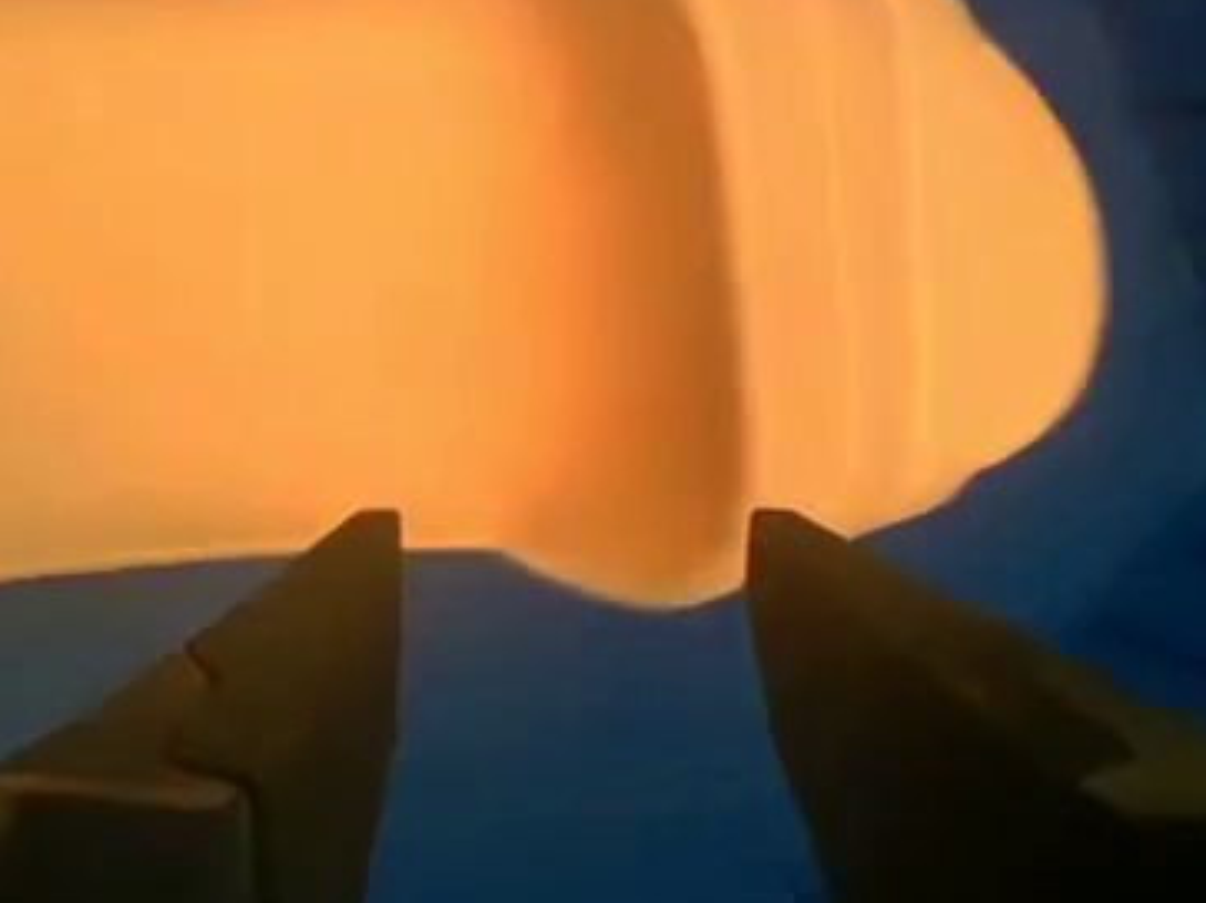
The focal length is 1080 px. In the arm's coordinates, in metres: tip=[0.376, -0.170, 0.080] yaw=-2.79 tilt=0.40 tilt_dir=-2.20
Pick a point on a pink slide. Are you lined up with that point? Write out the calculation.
Pink slide: at (247, 273)
Spot straight below the gripper: (388, 455)
Gap right in the picture ≈ -0.022 m
Gap up in the picture ≈ 0.030 m
Picture right, in the arm's axes = (cos(yaw), sin(yaw)) = (cos(-2.79), sin(-2.79)) = (-0.939, -0.344)
Picture up, in the arm's axes = (-sin(yaw), cos(yaw)) = (0.344, -0.939)
Move = gap right × picture right + gap up × picture up = -0.022 × (-0.939, -0.344) + 0.030 × (0.344, -0.939) = (0.031, -0.021) m
Target = tip + move = (0.376, -0.170) + (0.031, -0.021) = (0.407, -0.191) m
Length of the move = √(0.031² + (-0.021)²) = 0.037 m
Lined up (within 0.02 m)? 0.037 ≥ 0.02, so no
